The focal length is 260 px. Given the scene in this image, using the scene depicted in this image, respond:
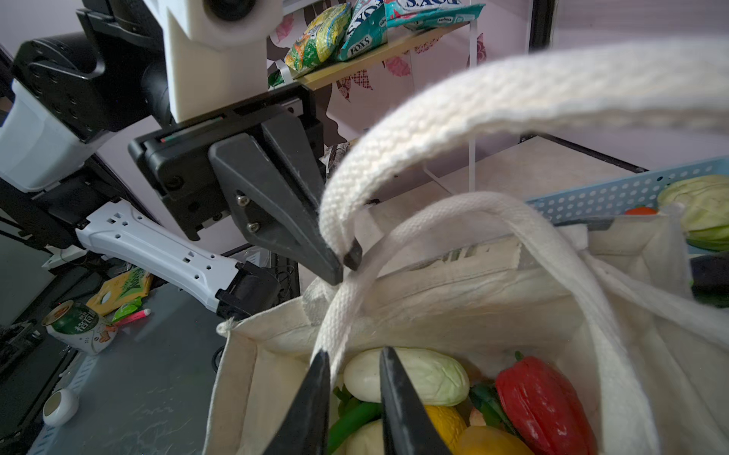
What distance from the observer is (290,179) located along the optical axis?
12.8 centimetres

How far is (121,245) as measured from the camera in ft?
1.116

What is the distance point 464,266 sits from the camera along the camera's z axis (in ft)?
0.600

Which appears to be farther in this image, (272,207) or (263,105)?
(263,105)

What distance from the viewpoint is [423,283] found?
190 mm

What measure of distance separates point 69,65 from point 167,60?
0.137 metres

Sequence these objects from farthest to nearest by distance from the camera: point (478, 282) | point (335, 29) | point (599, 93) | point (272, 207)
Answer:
point (335, 29) > point (478, 282) > point (272, 207) > point (599, 93)

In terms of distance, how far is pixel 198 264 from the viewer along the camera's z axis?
36.8 cm

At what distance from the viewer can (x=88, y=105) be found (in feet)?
0.602

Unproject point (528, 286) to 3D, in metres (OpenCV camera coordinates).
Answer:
(0.127, 0.049, 0.186)

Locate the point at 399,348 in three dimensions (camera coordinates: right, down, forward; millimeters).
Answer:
(43, 117, 239)

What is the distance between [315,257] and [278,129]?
0.066 m

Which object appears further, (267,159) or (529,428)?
(529,428)

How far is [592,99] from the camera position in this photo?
4.3 cm

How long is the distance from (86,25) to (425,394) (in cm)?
34.4

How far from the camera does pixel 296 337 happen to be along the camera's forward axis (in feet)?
0.714

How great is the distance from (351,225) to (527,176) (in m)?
0.628
